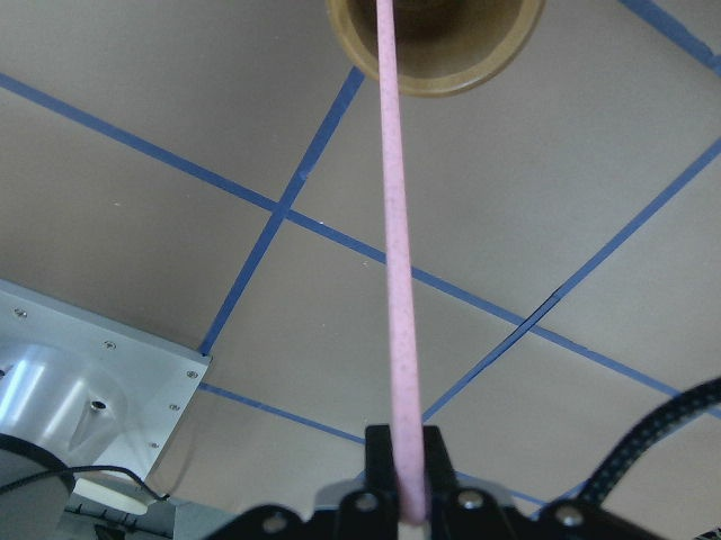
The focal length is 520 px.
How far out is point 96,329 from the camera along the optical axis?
471 millimetres

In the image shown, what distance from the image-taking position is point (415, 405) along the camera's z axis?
0.146 metres

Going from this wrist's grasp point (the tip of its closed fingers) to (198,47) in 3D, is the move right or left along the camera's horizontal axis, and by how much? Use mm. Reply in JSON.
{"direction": "left", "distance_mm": 114}

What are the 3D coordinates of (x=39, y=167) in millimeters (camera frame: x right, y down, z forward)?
(-237, -76, 384)

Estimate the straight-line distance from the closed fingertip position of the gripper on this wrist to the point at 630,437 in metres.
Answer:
0.084

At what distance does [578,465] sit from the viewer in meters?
0.600

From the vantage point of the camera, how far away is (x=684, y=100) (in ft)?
1.104

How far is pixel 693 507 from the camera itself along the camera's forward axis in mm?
650

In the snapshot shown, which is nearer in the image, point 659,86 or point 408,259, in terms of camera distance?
point 408,259

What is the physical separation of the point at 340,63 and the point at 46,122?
8.24 inches

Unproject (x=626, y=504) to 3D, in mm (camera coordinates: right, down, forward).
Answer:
(329, 293, 650)

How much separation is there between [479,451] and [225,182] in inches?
16.09

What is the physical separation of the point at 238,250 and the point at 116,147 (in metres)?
0.115

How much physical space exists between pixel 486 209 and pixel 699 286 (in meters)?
0.197

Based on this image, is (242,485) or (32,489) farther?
(242,485)

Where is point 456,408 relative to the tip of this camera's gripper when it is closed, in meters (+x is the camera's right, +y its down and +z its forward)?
(0.085, 0.086, 0.382)

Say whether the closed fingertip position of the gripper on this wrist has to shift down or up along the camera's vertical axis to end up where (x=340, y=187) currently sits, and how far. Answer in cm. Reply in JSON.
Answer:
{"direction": "up", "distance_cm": 11.9}

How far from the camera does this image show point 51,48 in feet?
1.084

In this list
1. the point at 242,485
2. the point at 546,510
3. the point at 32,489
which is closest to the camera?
the point at 546,510

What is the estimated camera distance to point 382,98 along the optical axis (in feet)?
0.623

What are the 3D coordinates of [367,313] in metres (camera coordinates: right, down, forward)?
(0.004, 0.038, 0.464)

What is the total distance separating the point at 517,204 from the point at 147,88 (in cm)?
27.0

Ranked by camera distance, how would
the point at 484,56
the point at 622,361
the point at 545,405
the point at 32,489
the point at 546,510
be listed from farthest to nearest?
the point at 545,405, the point at 622,361, the point at 32,489, the point at 484,56, the point at 546,510

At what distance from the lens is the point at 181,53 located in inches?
12.98

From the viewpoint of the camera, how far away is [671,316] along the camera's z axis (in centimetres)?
45.2

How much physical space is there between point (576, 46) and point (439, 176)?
11.7cm

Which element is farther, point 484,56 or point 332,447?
point 332,447
